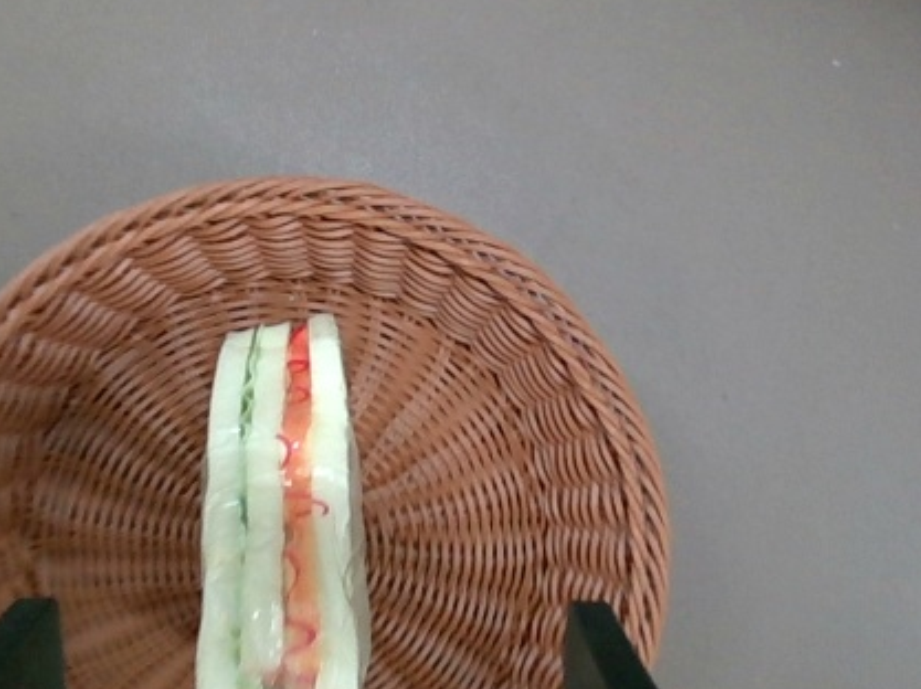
[request] I need to line up with the basket at (557, 462). How far sideways? Answer in a sentence.
[reply] I need to move sideways to line up with the basket at (557, 462), and the move is 0.086 m to the right.
[request] I need to line up with the sandwich at (288, 528). How far sideways? Answer in a sentence.
[reply] I need to move sideways to line up with the sandwich at (288, 528), and the move is 0.017 m to the left.
[request] What advance is still needed to bring the fingertips level with the sandwich at (288, 528)? Answer in a sentence.
[reply] The axial distance from the jaws to the sandwich at (288, 528) is 0.105 m.
